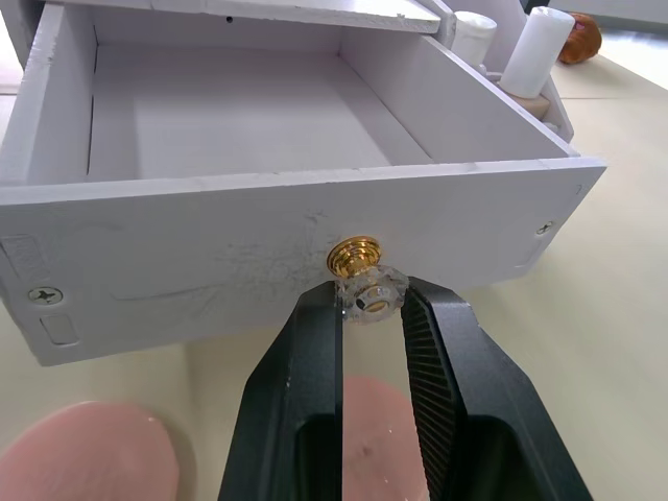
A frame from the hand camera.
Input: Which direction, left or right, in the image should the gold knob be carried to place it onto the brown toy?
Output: right
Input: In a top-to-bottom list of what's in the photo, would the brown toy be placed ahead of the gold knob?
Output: yes
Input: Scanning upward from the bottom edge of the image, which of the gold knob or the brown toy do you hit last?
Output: the brown toy
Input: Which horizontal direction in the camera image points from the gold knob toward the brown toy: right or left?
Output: right
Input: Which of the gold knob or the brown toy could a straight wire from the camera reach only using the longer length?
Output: the brown toy
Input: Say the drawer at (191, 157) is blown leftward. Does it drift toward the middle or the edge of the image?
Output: the edge
